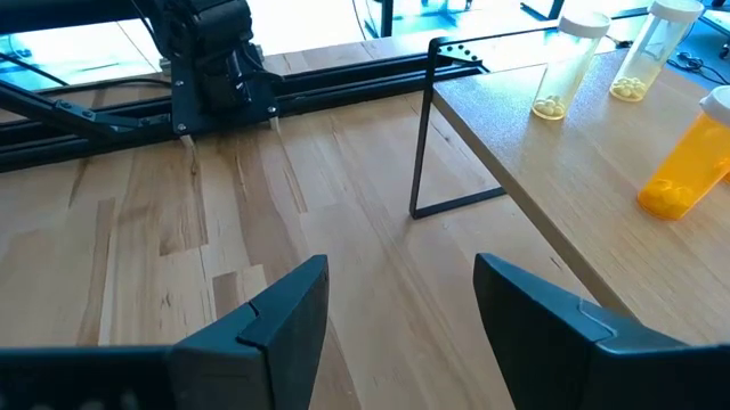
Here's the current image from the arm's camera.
Operator: To line the white cap near (586, 24) up horizontally with the yellowish bottle near (696, 166) in the image, which way should it not slide, right or left?
(A) left (B) right
Robot: A
Operator: To pass between the white cap near (586, 24) and the yellowish bottle near (696, 166) without going around either, which side of the yellowish bottle near (696, 166) should the fingers skim past, right or left?
(A) left (B) right
Robot: A
Operator: Ranked by vertical place in the image, with rank 1 nearest the top edge, which of the yellowish bottle near (696, 166) or the white cap near (586, 24) has the lower-numbered rank?
(A) the yellowish bottle (B) the white cap
Robot: B
